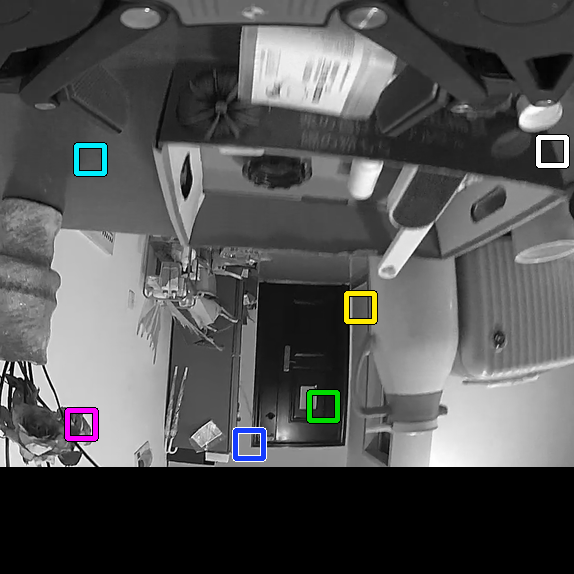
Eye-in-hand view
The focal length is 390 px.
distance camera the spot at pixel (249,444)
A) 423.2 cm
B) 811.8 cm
A

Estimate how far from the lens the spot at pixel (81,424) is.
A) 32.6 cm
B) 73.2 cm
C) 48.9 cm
C

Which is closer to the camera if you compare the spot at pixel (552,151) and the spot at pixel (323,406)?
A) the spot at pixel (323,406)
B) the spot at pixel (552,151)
B

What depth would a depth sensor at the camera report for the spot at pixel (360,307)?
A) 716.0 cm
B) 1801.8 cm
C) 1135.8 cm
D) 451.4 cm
D

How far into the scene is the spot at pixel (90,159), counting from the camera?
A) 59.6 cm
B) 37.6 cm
B

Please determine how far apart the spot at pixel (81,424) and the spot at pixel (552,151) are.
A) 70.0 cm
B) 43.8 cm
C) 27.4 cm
A

